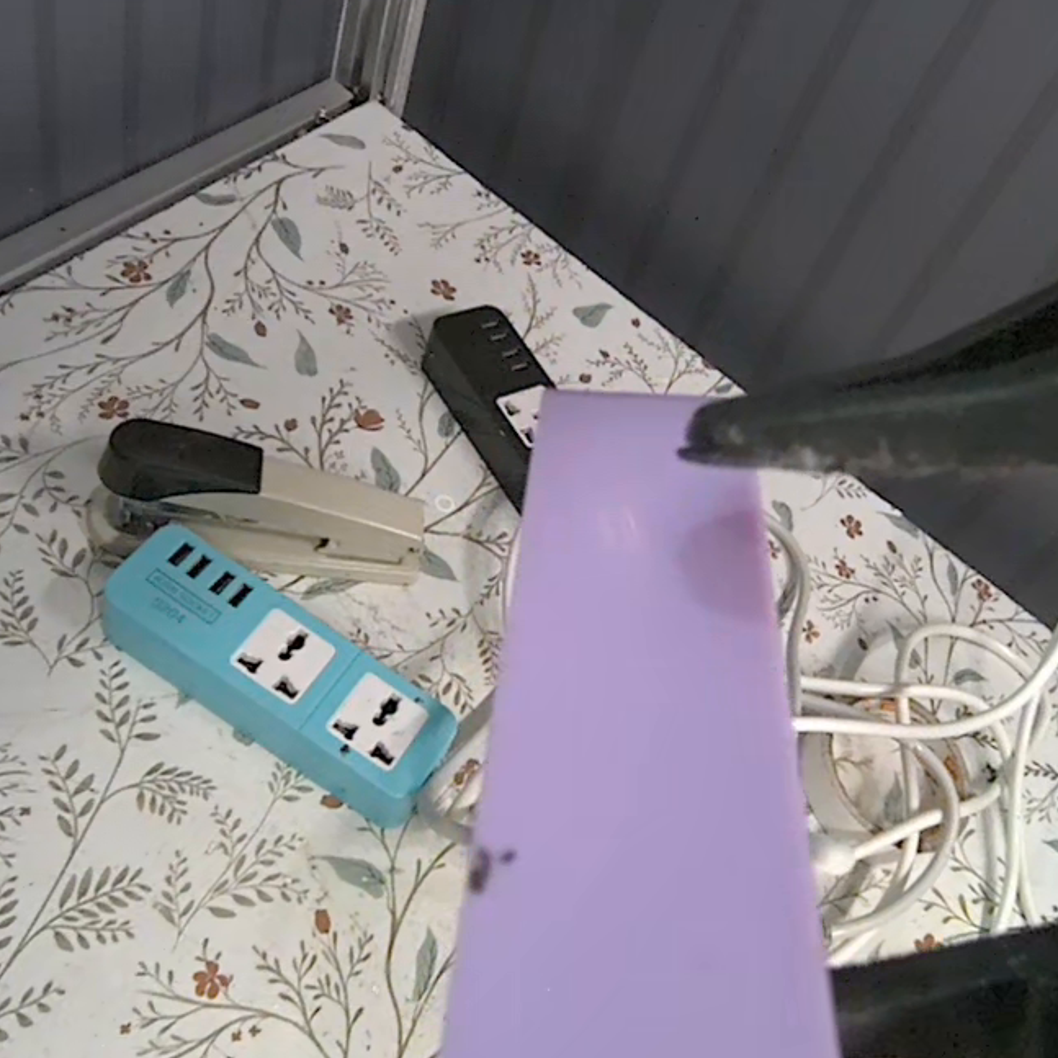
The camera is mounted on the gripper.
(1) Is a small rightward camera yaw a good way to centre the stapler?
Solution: No.
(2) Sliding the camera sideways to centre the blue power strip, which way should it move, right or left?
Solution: Left.
